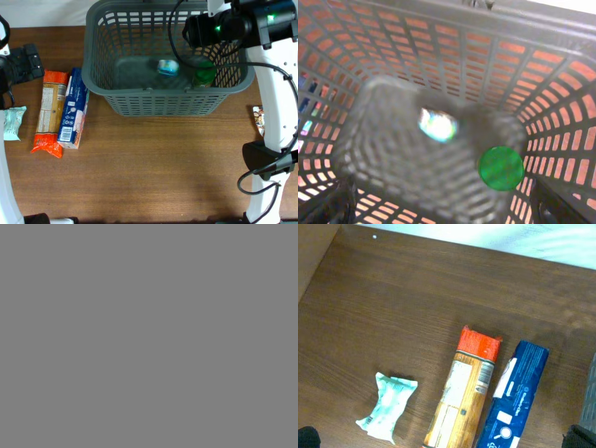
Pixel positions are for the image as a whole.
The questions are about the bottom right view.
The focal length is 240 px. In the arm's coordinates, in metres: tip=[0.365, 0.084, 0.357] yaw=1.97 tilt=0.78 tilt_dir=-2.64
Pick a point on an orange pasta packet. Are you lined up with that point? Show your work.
Orange pasta packet: at (461, 406)
Spot straight below the gripper: (469, 434)
Offset right in the picture ~ -0.013 m
Offset up in the picture ~ 0.049 m
Picture right, in the arm's axes = (cos(yaw), sin(yaw)) = (cos(1.97), sin(1.97)) = (-0.389, 0.921)
Picture up, in the arm's axes = (-sin(yaw), cos(yaw)) = (-0.921, -0.389)
Move = offset right * picture right + offset up * picture up = -0.013 * (-0.389, 0.921) + 0.049 * (-0.921, -0.389) = (-0.040, -0.031) m
Goal = tip + move = (0.365, 0.084) + (-0.040, -0.031) = (0.325, 0.053) m
Distance to move = sqrt((-0.040)**2 + (-0.031)**2) = 0.051 m
Lined up (within 0.02 m)? 0.051 >= 0.02, so no
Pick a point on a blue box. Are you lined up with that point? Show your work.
Blue box: at (509, 417)
Spot straight below the gripper: (469, 434)
Offset right in the picture ~ 0.066 m
Offset up in the picture ~ 0.026 m
Picture right, in the arm's axes = (cos(yaw), sin(yaw)) = (cos(1.97), sin(1.97)) = (-0.389, 0.921)
Picture up, in the arm's axes = (-sin(yaw), cos(yaw)) = (-0.921, -0.389)
Move = offset right * picture right + offset up * picture up = 0.066 * (-0.389, 0.921) + 0.026 * (-0.921, -0.389) = (-0.050, 0.051) m
Goal = tip + move = (0.365, 0.084) + (-0.050, 0.051) = (0.315, 0.135) m
Distance to move = sqrt((-0.050)**2 + 0.051**2) = 0.071 m
Lined up (within 0.02 m)? 0.071 >= 0.02, so no
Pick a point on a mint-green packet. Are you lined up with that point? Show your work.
Mint-green packet: at (388, 406)
Spot straight below the gripper: (469, 434)
Offset right in the picture ~ -0.148 m
Offset up in the picture ~ 0.048 m
Picture right, in the arm's axes = (cos(yaw), sin(yaw)) = (cos(1.97), sin(1.97)) = (-0.389, 0.921)
Picture up, in the arm's axes = (-sin(yaw), cos(yaw)) = (-0.921, -0.389)
Move = offset right * picture right + offset up * picture up = -0.148 * (-0.389, 0.921) + 0.048 * (-0.921, -0.389) = (0.013, -0.155) m
Goal = tip + move = (0.365, 0.084) + (0.013, -0.155) = (0.378, -0.071) m
Distance to move = sqrt(0.013**2 + (-0.155)**2) = 0.156 m
Lined up (within 0.02 m)? 0.156 >= 0.02, so no
